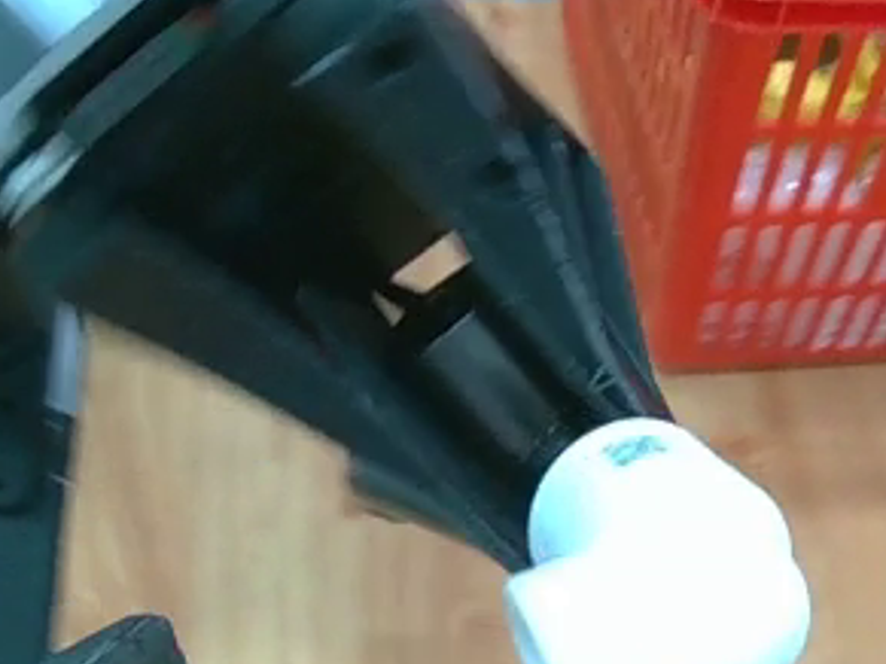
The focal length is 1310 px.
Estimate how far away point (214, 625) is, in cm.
51.0
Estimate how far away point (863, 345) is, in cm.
61.1
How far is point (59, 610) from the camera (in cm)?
50.4
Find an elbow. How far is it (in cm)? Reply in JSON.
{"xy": [662, 595], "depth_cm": 19.1}
